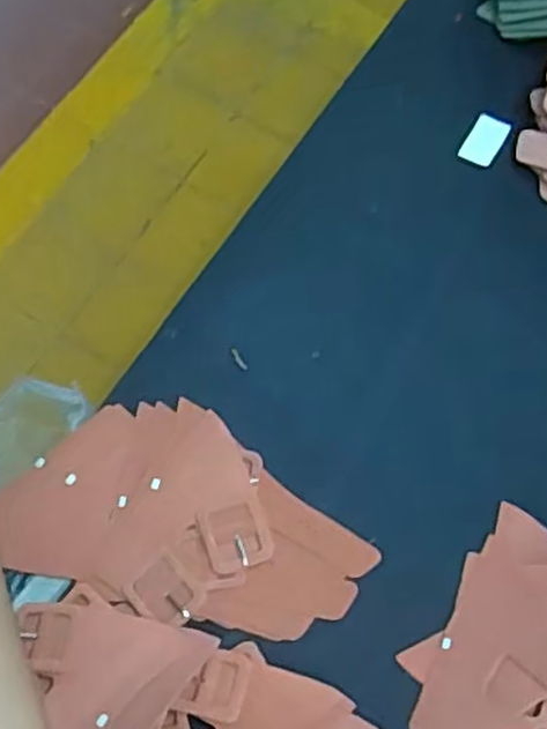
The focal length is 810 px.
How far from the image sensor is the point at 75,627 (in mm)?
542

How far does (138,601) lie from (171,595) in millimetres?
27

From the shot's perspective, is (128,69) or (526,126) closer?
(526,126)

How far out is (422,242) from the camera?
0.71 m

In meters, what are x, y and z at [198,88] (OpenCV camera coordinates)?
(-0.155, -0.559, 1.679)

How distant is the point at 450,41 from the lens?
0.80m

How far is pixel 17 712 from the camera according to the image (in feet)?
1.03

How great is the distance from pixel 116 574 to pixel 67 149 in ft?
4.05

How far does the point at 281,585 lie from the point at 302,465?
10.7 cm

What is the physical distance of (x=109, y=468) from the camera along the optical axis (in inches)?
23.93

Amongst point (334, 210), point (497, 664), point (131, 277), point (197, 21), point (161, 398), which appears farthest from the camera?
point (197, 21)

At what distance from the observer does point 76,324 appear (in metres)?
1.55

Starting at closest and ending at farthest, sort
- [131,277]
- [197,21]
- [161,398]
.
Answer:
[161,398], [131,277], [197,21]

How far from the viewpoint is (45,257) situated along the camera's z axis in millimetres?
1564

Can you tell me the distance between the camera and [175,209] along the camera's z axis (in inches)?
62.42

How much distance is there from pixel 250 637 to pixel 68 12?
1579 mm

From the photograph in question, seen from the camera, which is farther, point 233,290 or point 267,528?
point 233,290

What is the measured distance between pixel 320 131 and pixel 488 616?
443 millimetres

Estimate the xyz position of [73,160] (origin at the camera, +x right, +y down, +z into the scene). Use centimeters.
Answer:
(-39.9, -40.2, 162.5)

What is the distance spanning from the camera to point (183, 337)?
0.66m

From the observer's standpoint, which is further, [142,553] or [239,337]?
[239,337]

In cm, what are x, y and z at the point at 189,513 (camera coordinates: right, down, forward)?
(-6.2, 11.0, 58.6)

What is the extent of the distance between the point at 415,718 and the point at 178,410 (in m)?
0.28
